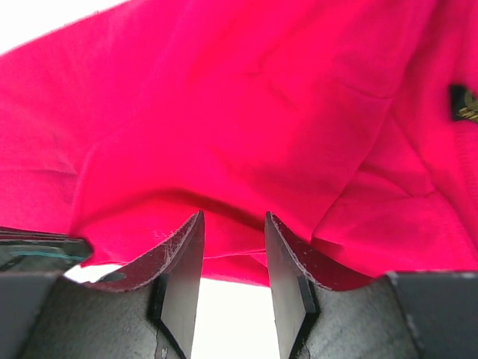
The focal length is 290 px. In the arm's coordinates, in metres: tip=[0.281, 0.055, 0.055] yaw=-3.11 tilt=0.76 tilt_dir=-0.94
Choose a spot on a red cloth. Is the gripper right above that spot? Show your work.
Red cloth: at (154, 111)
Spot straight below the gripper: (257, 203)
Offset right in the image ~ -0.075 m
Offset up in the image ~ 0.052 m
Image right, in the arm's axes = (cos(yaw), sin(yaw)) = (cos(-3.11), sin(-3.11)) = (-1.000, -0.032)
Image up, in the arm's axes = (-sin(yaw), cos(yaw)) = (0.032, -1.000)
Move = offset right * image right + offset up * image up = -0.075 * (-1.000, -0.032) + 0.052 * (0.032, -1.000) = (0.077, -0.050) m
New position = tip + move = (0.281, 0.055) + (0.077, -0.050) = (0.358, 0.005) m
Distance to move = sqrt(0.077**2 + (-0.050)**2) = 0.092 m
Lined up (within 0.02 m)? 0.092 >= 0.02, so no
